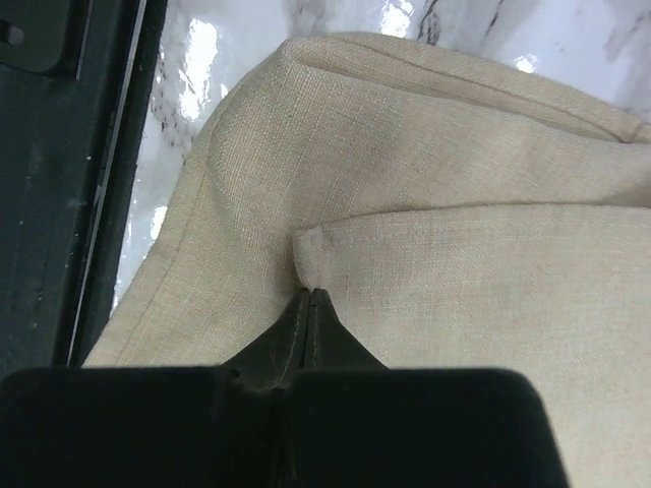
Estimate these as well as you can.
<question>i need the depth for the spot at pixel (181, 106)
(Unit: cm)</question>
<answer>14.2</answer>
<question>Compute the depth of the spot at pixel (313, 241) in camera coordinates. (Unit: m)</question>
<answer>0.151</answer>
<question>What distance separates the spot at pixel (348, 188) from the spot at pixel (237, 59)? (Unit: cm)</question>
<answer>6.0</answer>
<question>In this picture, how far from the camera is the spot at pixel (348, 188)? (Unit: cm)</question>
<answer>15.0</answer>
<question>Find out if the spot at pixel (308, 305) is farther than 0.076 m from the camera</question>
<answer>Yep</answer>
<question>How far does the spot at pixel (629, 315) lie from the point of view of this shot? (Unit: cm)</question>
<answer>17.7</answer>
